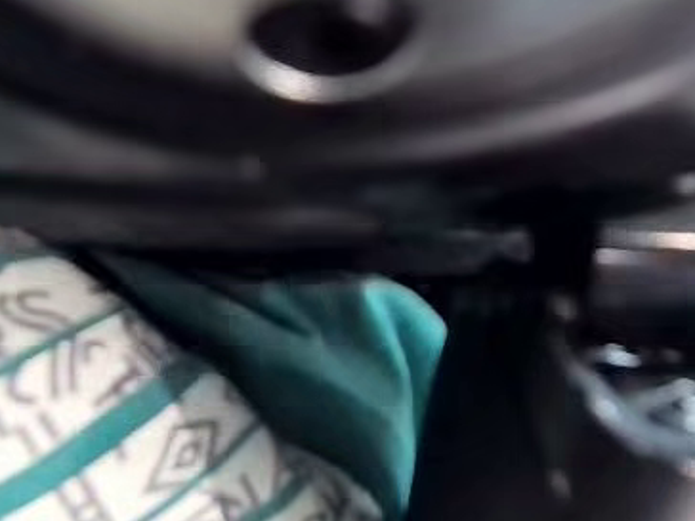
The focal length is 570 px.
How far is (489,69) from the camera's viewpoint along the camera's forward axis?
5.2cm

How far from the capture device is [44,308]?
64 mm

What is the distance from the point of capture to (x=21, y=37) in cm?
4.7

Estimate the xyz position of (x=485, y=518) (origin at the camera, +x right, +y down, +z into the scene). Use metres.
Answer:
(0.016, 0.029, 0.062)

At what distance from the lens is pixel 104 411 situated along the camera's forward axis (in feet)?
0.21

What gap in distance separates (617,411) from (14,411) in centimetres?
6.2

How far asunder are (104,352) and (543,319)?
49 millimetres

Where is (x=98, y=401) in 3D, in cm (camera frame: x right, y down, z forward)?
(-3.0, 1.7, 6.3)

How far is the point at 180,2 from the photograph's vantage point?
0.05m

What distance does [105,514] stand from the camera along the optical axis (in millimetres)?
63

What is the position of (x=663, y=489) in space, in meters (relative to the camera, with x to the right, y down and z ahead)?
(0.026, 0.019, 0.048)

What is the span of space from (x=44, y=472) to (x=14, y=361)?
0.01 meters

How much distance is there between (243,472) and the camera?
68mm

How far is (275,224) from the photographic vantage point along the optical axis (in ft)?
0.20

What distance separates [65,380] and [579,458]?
5.5 centimetres

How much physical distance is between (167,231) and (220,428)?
0.03 meters

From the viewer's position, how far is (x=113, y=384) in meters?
0.06
